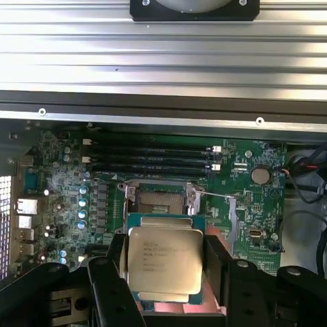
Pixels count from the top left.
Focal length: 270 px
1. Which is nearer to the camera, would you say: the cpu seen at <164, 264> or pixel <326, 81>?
the cpu seen at <164, 264>
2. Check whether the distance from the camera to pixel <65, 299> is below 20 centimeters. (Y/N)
Y
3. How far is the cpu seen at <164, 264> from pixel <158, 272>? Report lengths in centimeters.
approximately 0.5 centimeters
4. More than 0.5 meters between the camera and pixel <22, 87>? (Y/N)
N
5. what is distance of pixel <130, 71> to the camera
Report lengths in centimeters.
approximately 34.2 centimeters
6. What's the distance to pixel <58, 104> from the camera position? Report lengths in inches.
approximately 6.6 inches
